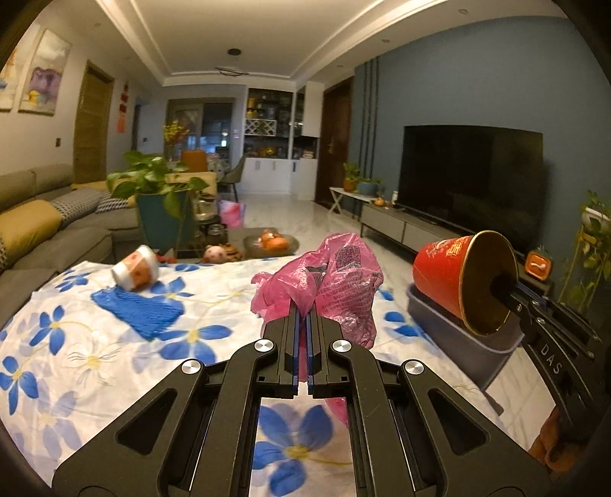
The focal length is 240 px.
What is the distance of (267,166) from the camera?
4764 millimetres

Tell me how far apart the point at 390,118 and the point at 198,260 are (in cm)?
267.0

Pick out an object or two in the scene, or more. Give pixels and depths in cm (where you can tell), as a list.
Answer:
- potted plant [157, 190]: 48.5 cm
- sofa [46, 233]
- grey trash bin [450, 335]: 27.3 cm
- TV [474, 180]: 137.2 cm
- small orange-and-white cup [136, 269]: 33.0 cm
- flowered tablecloth [96, 344]

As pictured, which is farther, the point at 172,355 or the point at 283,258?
the point at 283,258

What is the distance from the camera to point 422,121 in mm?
1921

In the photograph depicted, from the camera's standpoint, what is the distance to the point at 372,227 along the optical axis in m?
2.31

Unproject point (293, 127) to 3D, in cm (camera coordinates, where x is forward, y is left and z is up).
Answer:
(457.7, 21.3, 250.7)

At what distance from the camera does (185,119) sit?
157.45 inches

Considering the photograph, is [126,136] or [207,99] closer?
[126,136]

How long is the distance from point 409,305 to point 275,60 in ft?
14.47

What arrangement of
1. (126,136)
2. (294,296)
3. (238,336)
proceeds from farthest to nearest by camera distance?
(126,136)
(238,336)
(294,296)

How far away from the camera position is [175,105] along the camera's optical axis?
3.79 metres

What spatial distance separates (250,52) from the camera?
2.81 meters

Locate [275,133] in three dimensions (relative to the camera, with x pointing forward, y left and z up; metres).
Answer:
(4.633, 0.604, 2.392)

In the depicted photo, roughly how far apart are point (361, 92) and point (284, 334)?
3.66 m

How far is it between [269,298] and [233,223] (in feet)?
6.93

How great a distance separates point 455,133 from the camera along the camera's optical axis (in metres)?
1.44

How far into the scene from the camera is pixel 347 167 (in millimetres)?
2974
